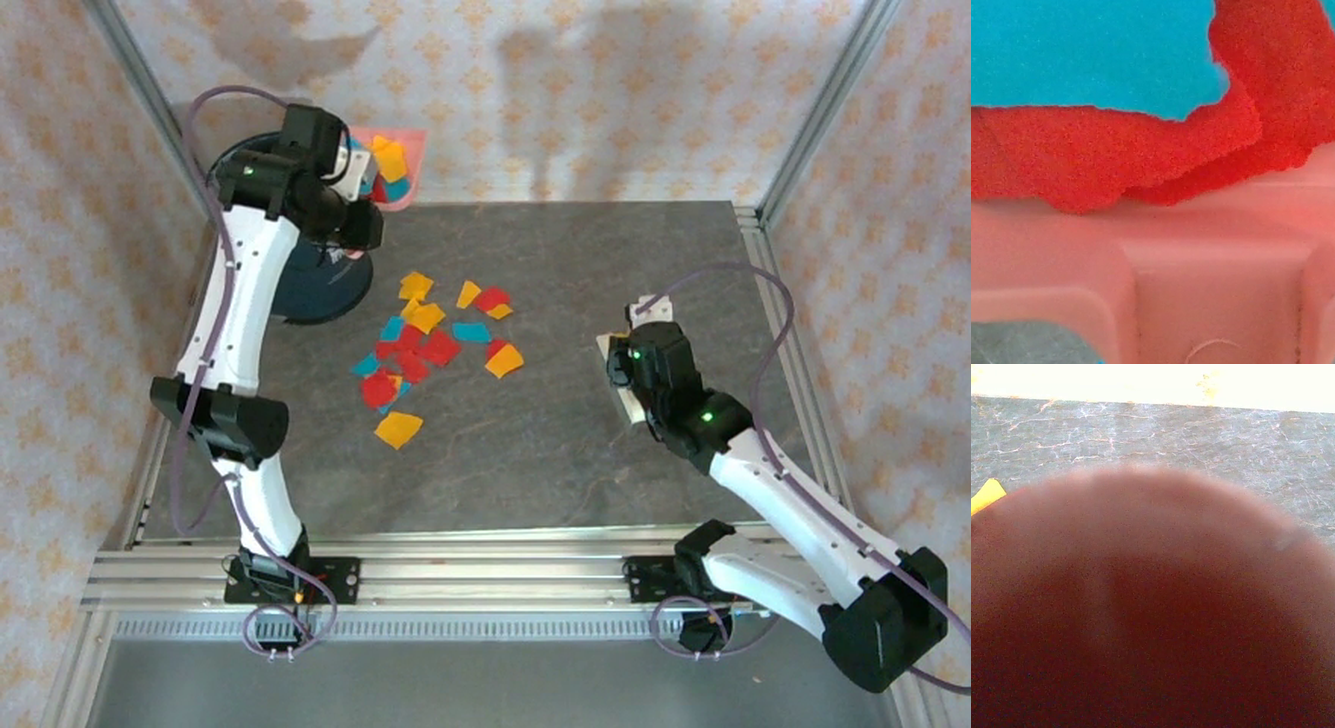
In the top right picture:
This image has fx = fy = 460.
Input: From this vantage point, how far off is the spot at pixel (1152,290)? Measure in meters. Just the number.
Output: 0.063
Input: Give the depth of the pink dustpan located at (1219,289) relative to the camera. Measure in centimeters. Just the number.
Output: 6.1
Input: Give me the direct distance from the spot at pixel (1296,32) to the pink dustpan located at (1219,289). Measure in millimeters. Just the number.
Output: 39
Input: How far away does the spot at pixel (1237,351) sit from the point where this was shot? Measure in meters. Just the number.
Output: 0.062
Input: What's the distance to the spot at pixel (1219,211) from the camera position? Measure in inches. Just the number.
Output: 2.8
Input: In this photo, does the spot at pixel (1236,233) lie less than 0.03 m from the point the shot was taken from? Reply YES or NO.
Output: NO
